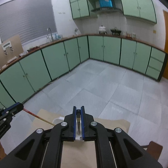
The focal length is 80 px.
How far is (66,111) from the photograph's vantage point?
3.433 ft

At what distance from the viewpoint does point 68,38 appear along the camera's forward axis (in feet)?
4.912

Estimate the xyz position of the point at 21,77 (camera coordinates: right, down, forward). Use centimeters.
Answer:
(-102.7, -13.1, 101.5)

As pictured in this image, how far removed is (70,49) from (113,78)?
1.132 m

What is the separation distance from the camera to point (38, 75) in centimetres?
128.7

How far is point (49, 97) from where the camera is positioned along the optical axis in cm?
128.0

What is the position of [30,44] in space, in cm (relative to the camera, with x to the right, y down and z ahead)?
(-119.1, -91.0, 132.5)

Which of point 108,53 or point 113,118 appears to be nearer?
point 113,118

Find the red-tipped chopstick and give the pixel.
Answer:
(39,118)

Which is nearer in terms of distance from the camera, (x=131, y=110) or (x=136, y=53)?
(x=131, y=110)

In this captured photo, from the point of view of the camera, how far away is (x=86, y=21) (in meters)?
2.087

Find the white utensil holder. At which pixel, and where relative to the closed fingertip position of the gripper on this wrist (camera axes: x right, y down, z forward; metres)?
[57,120], offset (-0.102, 0.112, 0.172)

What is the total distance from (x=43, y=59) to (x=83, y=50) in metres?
1.165

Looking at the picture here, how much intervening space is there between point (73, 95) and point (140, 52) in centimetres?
169.6

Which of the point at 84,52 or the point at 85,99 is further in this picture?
the point at 84,52

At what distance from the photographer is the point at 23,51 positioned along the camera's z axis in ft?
3.417

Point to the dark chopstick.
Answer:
(78, 120)

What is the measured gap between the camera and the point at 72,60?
181.3 cm

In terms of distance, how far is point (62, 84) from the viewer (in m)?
1.509

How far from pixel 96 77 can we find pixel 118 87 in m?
0.509
